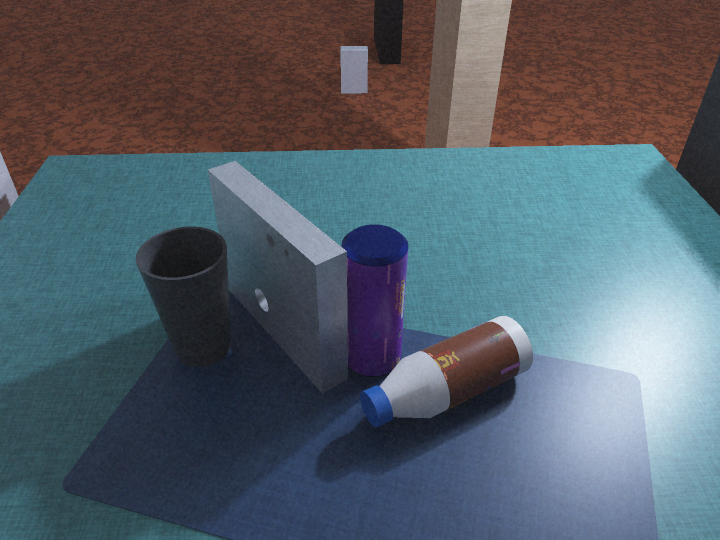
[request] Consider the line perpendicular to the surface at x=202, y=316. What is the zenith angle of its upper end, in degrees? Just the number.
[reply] 84
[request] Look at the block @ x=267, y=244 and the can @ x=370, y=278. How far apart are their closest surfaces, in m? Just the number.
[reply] 0.006
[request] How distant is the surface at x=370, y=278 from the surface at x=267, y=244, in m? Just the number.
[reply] 0.094
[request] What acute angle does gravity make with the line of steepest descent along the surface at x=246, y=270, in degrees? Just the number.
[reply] 0
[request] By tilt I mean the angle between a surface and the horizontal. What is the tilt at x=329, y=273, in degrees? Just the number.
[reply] 90
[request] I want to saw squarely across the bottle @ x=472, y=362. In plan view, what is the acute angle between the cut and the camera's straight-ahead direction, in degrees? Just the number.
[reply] 30
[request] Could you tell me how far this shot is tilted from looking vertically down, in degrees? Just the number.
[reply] 51
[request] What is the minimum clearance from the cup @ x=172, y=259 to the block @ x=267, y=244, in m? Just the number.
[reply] 0.021
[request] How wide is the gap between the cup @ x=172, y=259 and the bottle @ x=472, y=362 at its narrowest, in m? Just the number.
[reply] 0.139
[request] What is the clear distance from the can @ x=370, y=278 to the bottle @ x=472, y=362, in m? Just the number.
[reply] 0.015
